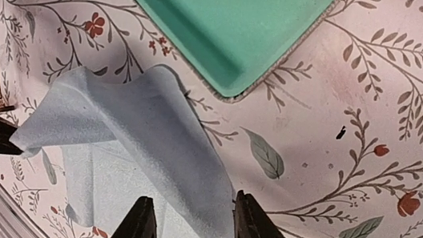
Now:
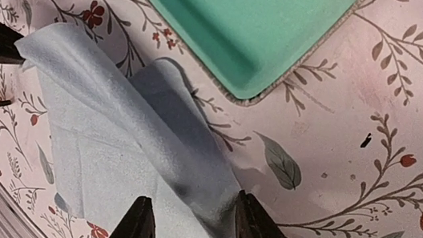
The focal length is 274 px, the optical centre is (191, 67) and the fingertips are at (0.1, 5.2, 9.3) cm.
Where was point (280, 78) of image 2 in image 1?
[260, 77]
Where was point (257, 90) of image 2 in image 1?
[241, 89]
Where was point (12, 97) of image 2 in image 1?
[15, 102]
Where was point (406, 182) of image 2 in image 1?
[381, 170]
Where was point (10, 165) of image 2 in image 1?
[12, 168]
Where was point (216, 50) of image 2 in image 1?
[205, 56]
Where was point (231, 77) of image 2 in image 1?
[218, 78]
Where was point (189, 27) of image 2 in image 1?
[181, 36]
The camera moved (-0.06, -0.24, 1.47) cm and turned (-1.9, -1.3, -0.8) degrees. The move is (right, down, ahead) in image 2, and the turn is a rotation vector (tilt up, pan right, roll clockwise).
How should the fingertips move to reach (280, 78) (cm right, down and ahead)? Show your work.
In image 1: (260, 77)
Lens distortion: too large to triangulate
Depth by eye: about 8.2 cm
Right of the camera = (x - centre x) * depth / focal length = (280 - 191) * 8.2 / 274 = 2.7 cm
Down from the camera = (y - centre y) * depth / focal length = (78 - 67) * 8.2 / 274 = 0.3 cm
Offset = (right, down, depth) - fingertips = (2.7, 0.3, 8.2) - (0.1, 5.2, 9.3) = (2.6, -4.9, -1.1) cm
Would the fingertips close on that exact spot? no
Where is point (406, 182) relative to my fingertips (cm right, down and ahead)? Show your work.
In image 1: (381, 170)
Lens distortion: too large to triangulate
Depth by eye: about 7.6 cm
Right of the camera: about 8.3 cm
Down from the camera: about 4.4 cm
Offset = (right, down, depth) - fingertips = (8.3, 4.4, 7.6) - (0.1, 5.2, 9.3) = (8.2, -0.8, -1.7) cm
Would the fingertips close on that exact spot? no
